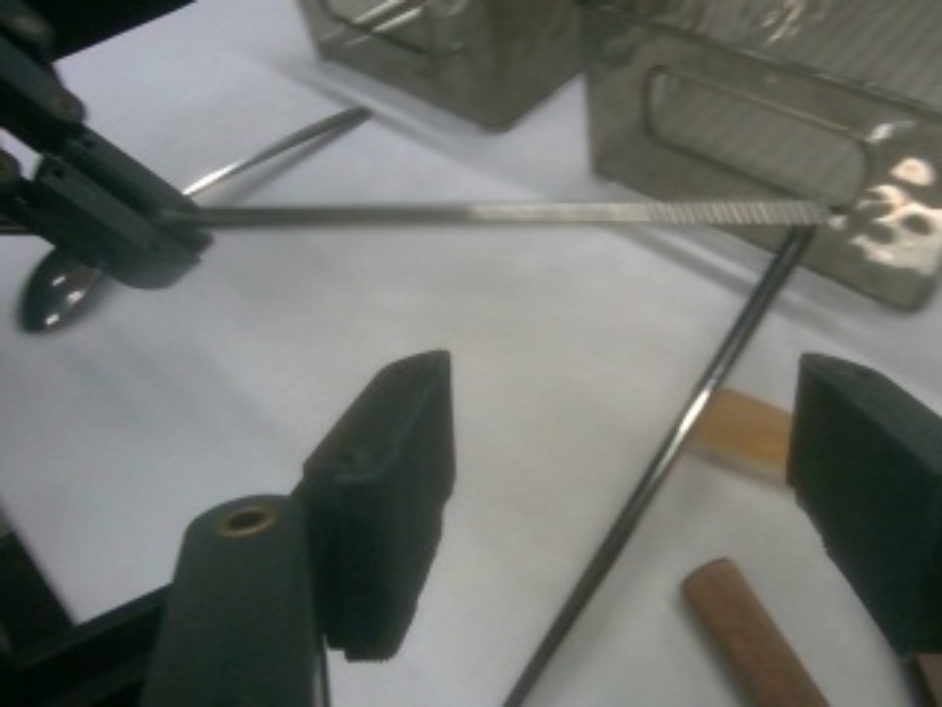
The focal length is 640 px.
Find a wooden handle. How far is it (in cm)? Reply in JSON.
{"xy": [722, 599], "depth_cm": 16.5}
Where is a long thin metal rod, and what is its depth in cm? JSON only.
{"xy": [775, 275], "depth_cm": 22.1}
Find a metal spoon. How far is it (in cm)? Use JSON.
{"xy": [63, 287], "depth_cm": 25.5}
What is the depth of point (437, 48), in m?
0.29
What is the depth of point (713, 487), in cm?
19.4
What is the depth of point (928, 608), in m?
0.07
